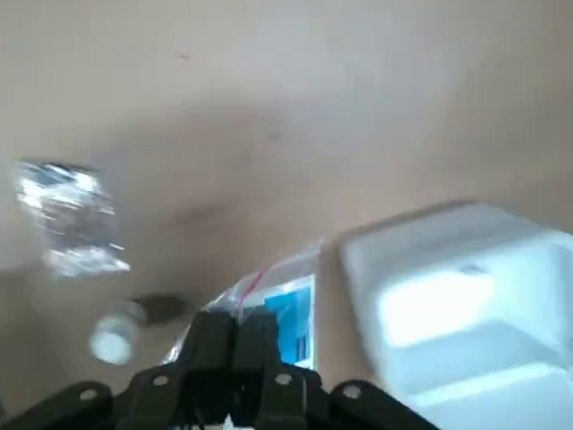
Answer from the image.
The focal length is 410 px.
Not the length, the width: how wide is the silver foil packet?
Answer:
0.073 m
